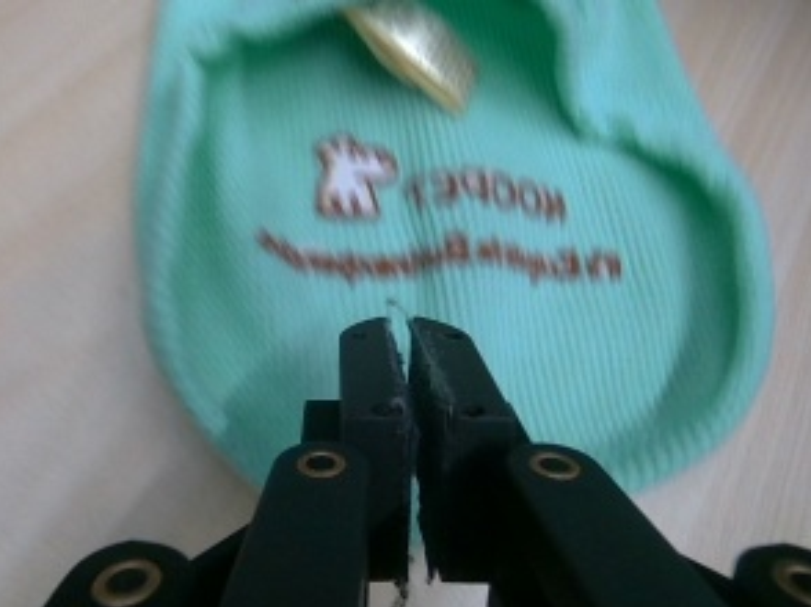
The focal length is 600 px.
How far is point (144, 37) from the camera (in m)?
0.159
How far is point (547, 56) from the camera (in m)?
0.162
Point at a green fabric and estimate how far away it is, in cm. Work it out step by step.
Location: (564, 235)
Endpoints: (139, 244), (765, 244)
Span in the image = 765 - 139 = 626 px
Real span ≈ 15.7 cm
Depth = focal length × real span / span in the image = 600 × 15.7 / 626 = 15.0 cm
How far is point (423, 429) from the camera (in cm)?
8.4
